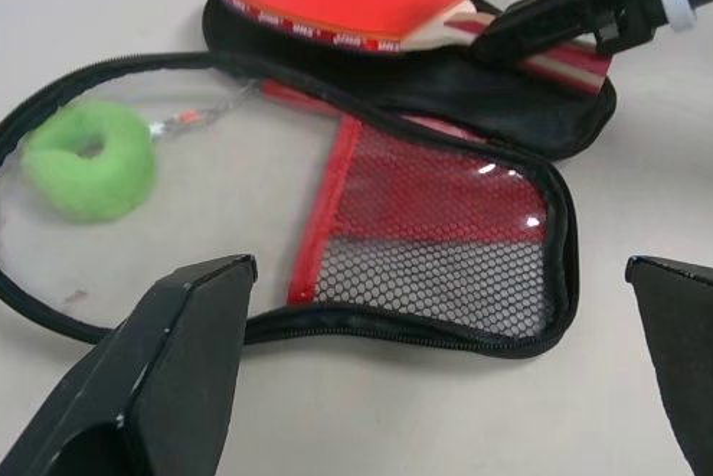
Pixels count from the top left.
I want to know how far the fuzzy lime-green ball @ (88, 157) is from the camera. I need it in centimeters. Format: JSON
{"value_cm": 25.9}

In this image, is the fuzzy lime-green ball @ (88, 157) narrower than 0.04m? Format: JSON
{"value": false}

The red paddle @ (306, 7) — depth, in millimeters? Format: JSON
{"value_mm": 309}

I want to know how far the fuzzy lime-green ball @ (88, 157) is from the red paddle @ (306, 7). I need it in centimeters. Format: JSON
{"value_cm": 13.7}

